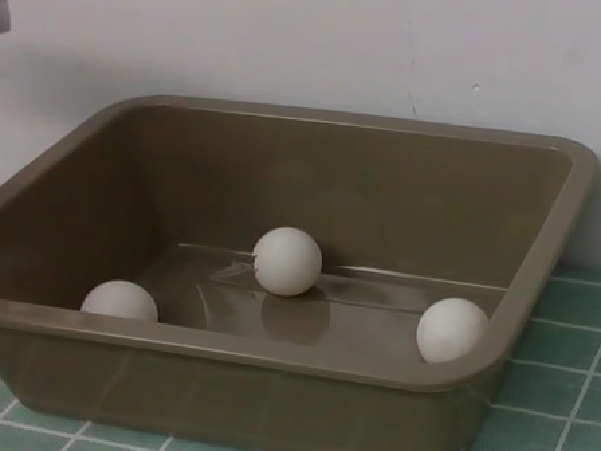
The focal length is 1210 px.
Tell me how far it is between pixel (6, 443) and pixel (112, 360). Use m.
0.094 m or so.
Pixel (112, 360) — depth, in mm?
Around 603 mm.
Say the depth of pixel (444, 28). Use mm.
Its depth is about 692 mm.
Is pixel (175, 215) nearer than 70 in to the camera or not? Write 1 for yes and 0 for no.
1
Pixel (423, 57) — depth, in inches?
Close to 27.9 in.
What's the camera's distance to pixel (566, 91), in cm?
Estimated at 67.8 cm.
